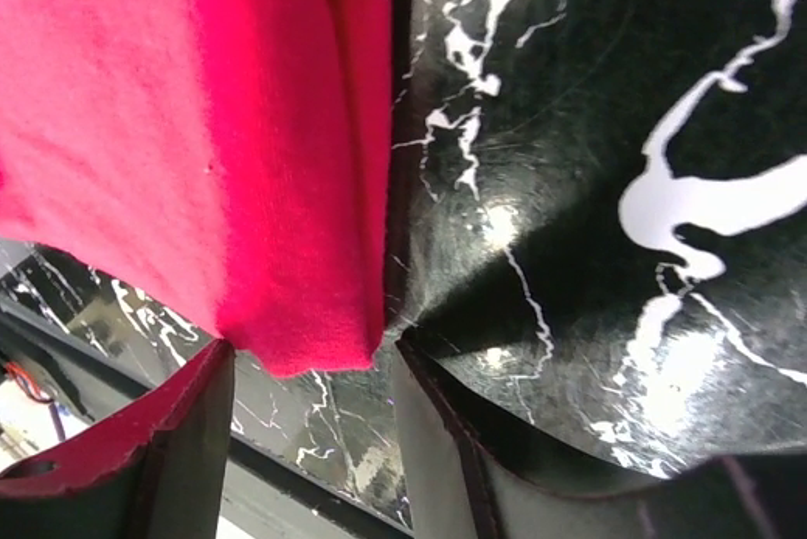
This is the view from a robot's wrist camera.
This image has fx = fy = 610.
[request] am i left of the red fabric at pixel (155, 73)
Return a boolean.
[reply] false
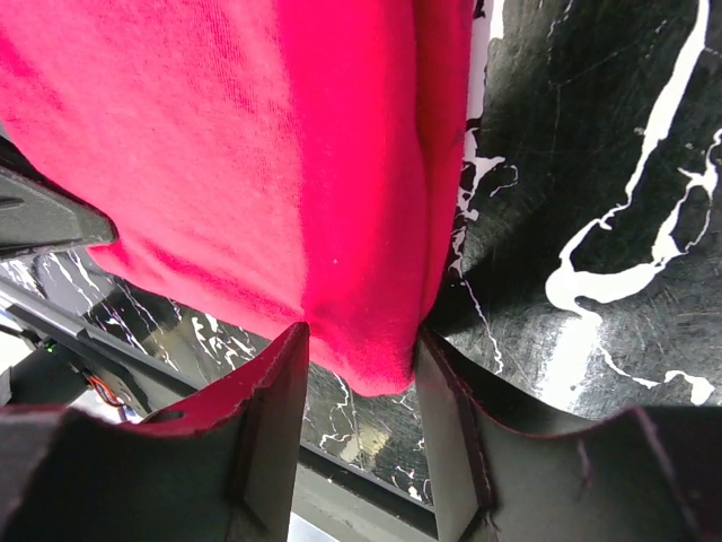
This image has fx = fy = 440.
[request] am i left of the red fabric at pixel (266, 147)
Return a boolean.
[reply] false
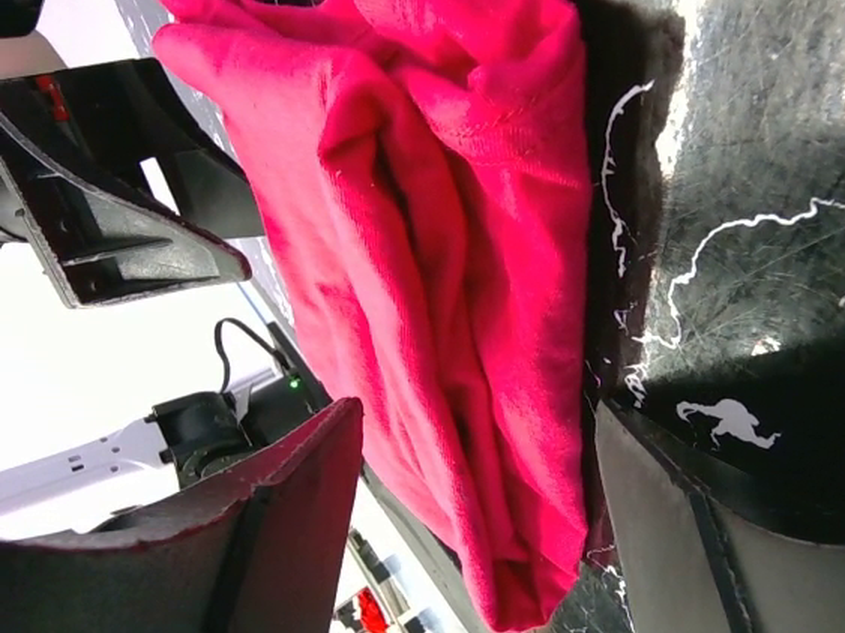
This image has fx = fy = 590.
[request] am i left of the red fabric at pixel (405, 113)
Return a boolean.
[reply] false
